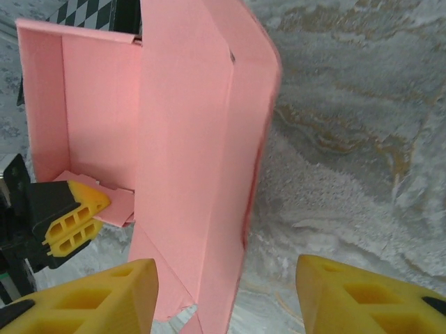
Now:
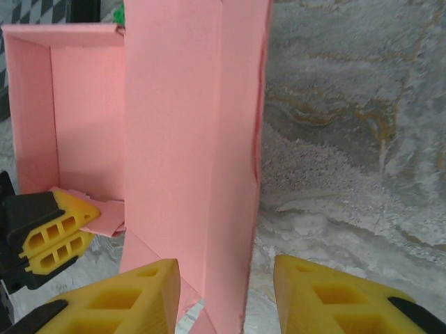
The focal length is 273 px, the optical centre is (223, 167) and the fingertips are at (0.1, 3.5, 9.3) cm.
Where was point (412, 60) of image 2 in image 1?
[432, 104]
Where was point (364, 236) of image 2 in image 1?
[370, 260]
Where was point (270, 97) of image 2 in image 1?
[295, 121]
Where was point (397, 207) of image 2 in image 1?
[404, 237]
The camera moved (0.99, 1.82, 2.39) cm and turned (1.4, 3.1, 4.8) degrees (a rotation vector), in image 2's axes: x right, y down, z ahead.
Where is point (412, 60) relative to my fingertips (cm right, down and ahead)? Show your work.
Same point in image 1: (432, 104)
Lens distortion: small
Without the rotation = (432, 104) rotated by (-1.4, -3.1, -4.8) degrees = (403, 97)
Disparity in y = 97 − 60 = 37 px
Pixels from centre = 97 − 167 = -70 px
Depth = (focal length × move down − pixels from centre × move ahead) ÷ disparity = (273 × 1.82 − (-70) × 2.39) ÷ 37 = (496.86 − (-167.3)) ÷ 37 = 664.16 ÷ 37 = 18.0 cm
Right of the camera = (x − centre x) × depth ÷ focal length = (412 − 223) × 18.0 ÷ 273 = 12.5 cm
Down from the camera = (y − centre y) × depth ÷ focal length = (60 − 167) × 18.0 ÷ 273 = -7.1 cm
Offset = (right, down, depth) − fingertips = (12.5, -7.1, 18.0) − (0.1, 3.5, 9.3) = (12.4, -10.6, 8.7) cm
Between the fingers? no
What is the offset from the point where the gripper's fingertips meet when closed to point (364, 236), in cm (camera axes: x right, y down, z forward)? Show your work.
Same point in image 1: (370, 260)
Lens distortion: small
Without the rotation = (370, 260) rotated by (-1.4, -3.1, -4.8) degrees = (360, 253)
Disparity in y = 253 − 236 = 17 px
Pixels from centre = 253 − 167 = 86 px
Depth = (focal length × move down − pixels from centre × move ahead) ÷ disparity = (273 × 1.82 − 86 × 2.39) ÷ 17 = (496.86 − 205.54) ÷ 17 = 291.32 ÷ 17 = 17.1 cm
Right of the camera = (x − centre x) × depth ÷ focal length = (364 − 223) × 17.1 ÷ 273 = 8.8 cm
Down from the camera = (y − centre y) × depth ÷ focal length = (236 − 167) × 17.1 ÷ 273 = 4.3 cm
Offset = (right, down, depth) − fingertips = (8.8, 4.3, 17.1) − (0.1, 3.5, 9.3) = (8.7, 0.8, 7.8) cm
Between the fingers? no
